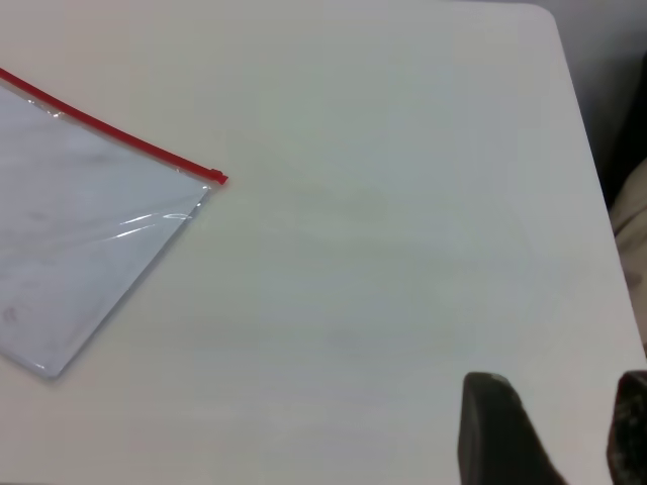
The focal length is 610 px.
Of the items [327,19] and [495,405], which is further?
[327,19]

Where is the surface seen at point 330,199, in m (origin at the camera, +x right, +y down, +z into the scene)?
(0.011, -0.045, 0.572)

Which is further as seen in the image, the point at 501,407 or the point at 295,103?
the point at 295,103

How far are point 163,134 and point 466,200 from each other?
30.0 cm

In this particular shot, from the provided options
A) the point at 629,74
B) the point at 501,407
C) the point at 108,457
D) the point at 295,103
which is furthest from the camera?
the point at 629,74

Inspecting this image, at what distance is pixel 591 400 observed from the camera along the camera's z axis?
0.476m

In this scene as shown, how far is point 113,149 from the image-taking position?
0.595 m

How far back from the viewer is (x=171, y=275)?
1.720ft

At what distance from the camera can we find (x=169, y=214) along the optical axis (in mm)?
556

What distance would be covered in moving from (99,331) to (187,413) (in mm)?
101

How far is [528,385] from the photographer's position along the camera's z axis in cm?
48.1

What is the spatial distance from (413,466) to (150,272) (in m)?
0.264

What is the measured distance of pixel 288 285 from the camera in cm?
52.2

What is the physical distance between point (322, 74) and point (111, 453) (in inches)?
16.79

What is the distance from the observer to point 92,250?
1.751 ft

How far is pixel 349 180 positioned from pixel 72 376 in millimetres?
293

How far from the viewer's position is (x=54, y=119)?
24.14 inches

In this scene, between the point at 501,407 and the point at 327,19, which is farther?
the point at 327,19

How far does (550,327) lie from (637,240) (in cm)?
31.2

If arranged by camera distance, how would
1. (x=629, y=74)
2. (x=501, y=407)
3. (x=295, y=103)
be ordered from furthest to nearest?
(x=629, y=74), (x=295, y=103), (x=501, y=407)

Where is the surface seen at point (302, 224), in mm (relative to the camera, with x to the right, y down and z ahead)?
(-14, -21, 555)

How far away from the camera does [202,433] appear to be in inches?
17.87

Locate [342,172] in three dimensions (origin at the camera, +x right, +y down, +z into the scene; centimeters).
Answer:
(2.3, -7.3, 59.0)
